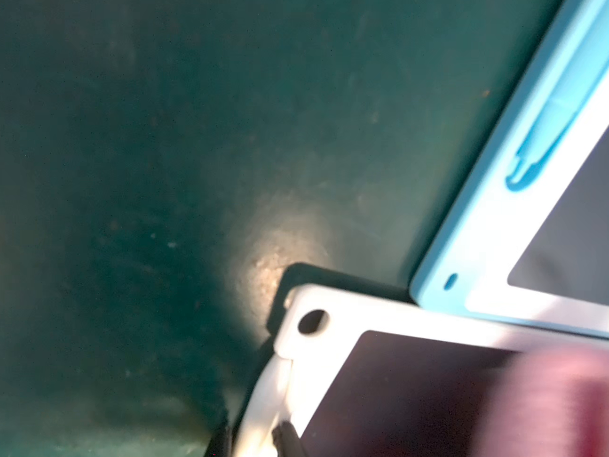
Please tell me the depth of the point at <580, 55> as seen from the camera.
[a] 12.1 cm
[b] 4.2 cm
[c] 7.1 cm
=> [c] 7.1 cm
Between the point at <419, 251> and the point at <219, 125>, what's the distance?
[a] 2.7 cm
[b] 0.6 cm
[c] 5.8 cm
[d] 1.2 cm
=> [c] 5.8 cm
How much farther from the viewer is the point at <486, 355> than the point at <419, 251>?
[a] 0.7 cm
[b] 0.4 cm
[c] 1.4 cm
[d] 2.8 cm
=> [d] 2.8 cm
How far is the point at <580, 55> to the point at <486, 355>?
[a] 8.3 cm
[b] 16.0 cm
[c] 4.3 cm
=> [a] 8.3 cm
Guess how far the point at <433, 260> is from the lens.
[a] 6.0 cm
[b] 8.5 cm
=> [b] 8.5 cm
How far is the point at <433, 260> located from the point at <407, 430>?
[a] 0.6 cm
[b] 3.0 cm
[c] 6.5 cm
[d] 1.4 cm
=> [c] 6.5 cm
